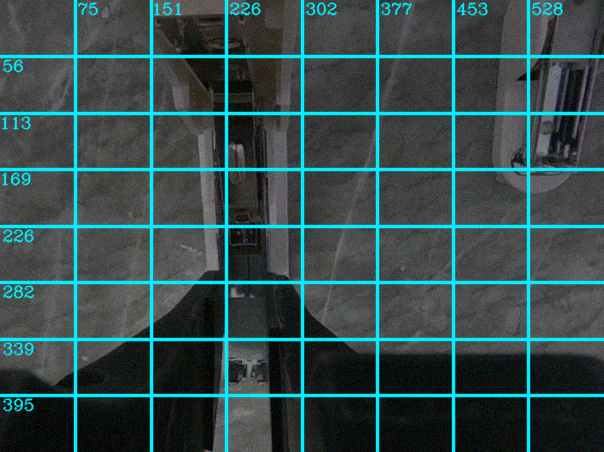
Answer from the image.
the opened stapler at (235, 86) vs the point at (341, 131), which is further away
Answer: the point at (341, 131)
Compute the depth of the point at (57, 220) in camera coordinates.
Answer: roughly 18.4 centimetres
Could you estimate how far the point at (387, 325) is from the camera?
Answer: roughly 20.4 centimetres
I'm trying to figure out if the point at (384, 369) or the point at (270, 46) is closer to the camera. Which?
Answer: the point at (384, 369)
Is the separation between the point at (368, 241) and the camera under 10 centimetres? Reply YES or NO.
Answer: NO
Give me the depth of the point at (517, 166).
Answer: roughly 18.1 centimetres
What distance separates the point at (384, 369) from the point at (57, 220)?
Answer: roughly 17.7 centimetres
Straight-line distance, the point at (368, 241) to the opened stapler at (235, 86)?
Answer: roughly 8.9 centimetres
